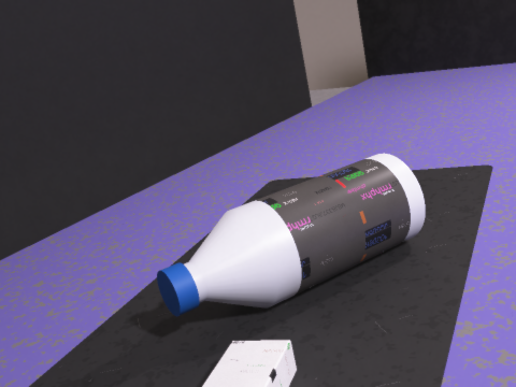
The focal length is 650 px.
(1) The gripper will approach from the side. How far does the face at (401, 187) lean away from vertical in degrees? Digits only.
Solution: 30
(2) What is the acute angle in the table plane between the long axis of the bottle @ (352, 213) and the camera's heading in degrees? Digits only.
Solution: 61
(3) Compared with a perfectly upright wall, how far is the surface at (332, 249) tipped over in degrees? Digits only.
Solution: 5
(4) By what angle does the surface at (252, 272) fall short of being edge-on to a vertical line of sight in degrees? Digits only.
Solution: 5
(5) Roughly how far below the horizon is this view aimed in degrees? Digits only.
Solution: 16
